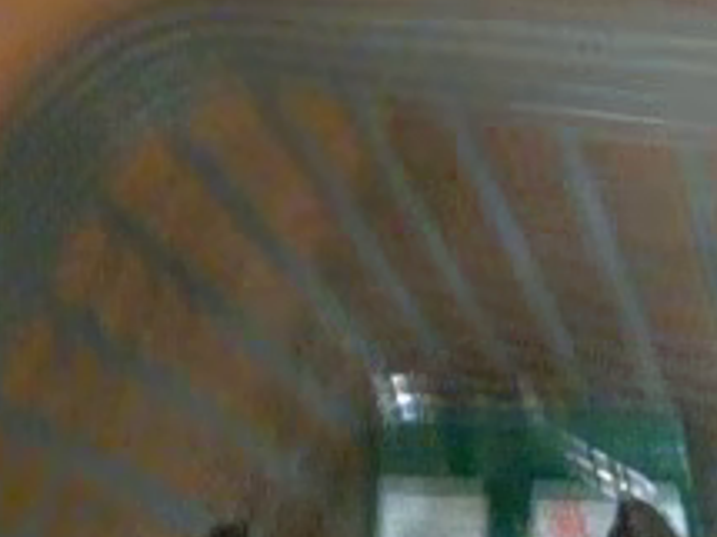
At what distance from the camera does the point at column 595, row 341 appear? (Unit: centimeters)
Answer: About 40.3 centimeters
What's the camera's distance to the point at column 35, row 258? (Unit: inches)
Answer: About 13.8 inches
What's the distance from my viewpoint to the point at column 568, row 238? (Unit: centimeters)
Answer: About 34.3 centimeters
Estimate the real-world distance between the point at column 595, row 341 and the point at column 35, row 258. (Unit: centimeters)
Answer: About 20.0 centimeters
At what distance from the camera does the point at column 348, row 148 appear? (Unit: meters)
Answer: About 0.356 meters
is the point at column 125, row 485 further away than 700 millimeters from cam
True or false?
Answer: False
